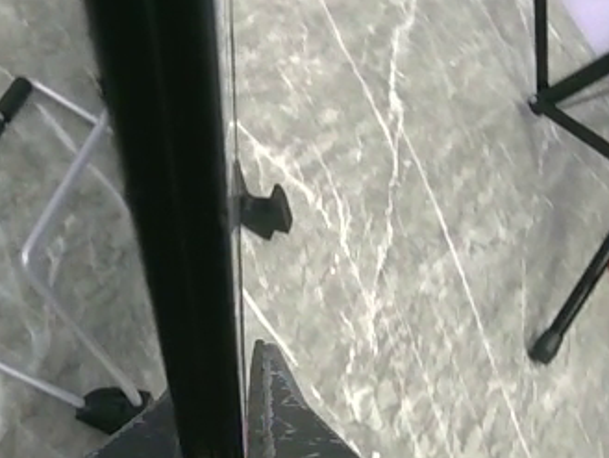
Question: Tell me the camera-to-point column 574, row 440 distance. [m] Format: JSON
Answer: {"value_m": 0.562}

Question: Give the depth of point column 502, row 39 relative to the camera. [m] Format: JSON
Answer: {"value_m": 0.728}

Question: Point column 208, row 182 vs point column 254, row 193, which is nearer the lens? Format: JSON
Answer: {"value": "point column 208, row 182"}

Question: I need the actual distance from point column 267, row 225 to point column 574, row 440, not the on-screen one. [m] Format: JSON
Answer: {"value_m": 0.306}

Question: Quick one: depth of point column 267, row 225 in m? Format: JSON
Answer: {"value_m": 0.454}

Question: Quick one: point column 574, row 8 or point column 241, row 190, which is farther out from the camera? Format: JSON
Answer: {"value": "point column 574, row 8"}

